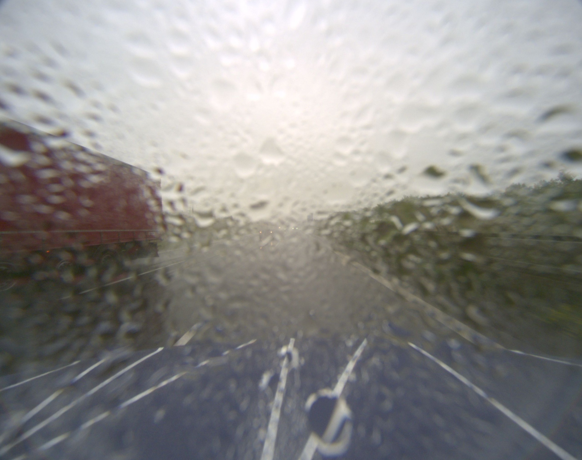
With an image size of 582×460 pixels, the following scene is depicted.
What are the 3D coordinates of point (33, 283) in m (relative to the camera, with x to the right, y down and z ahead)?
(-5.93, 1.24, 5.15)

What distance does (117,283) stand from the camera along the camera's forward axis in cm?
665

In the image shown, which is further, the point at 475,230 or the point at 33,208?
the point at 475,230

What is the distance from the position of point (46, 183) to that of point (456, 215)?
64.7 metres

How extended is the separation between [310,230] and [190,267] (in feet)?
146

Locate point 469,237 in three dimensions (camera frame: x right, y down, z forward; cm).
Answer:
(794, 32, 963)

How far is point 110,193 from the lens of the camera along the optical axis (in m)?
7.41

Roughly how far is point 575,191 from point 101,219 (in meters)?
60.5

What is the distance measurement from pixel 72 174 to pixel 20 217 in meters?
1.73

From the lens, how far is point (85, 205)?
21.3 feet

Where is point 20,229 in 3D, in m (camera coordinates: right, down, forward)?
(-5.99, 0.00, 4.96)

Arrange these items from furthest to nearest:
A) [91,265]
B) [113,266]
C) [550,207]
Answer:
[550,207], [113,266], [91,265]

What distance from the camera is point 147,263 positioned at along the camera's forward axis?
956 centimetres

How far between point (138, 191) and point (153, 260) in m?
3.23

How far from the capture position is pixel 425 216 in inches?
2334

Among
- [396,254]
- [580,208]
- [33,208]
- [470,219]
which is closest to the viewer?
[33,208]

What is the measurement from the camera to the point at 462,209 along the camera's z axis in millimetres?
53252

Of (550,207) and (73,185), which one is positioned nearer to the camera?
(73,185)

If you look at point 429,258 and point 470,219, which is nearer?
point 429,258

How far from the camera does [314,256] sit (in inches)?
445

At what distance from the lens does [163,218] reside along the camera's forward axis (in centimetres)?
1034

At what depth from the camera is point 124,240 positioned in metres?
7.93

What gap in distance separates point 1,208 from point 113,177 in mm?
3185
